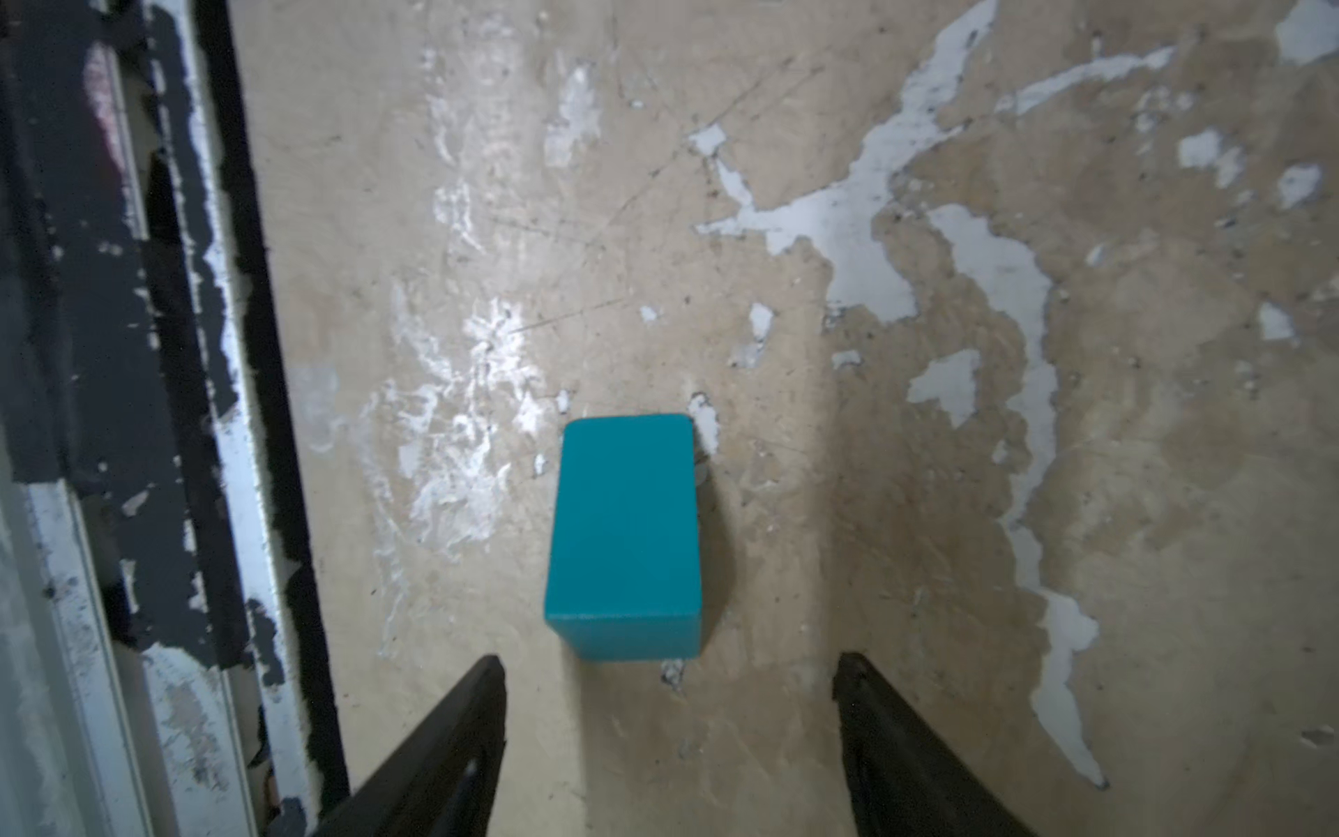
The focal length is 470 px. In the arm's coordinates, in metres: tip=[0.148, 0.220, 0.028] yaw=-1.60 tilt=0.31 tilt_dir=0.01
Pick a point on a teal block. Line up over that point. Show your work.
Teal block: pixel (625, 568)
Spot straight below the gripper: (663, 651)
Gap right in the picture ~ -0.007 m
Gap up in the picture ~ 0.024 m
Picture right, in the arm's axes = (cos(yaw), sin(yaw)) = (cos(-1.60), sin(-1.60)) = (-0.029, -1.000)
Picture up, in the arm's axes = (-sin(yaw), cos(yaw)) = (1.000, -0.029)
Move = gap right * picture right + gap up * picture up = -0.007 * (-0.029, -1.000) + 0.024 * (1.000, -0.029) = (0.024, 0.006) m
Target = tip + move = (0.148, 0.220) + (0.024, 0.006) = (0.172, 0.226) m
Length of the move = sqrt(0.024**2 + 0.006**2) = 0.025 m
Lined up to begin with (within 0.02 m)? 0.025 >= 0.02, so no
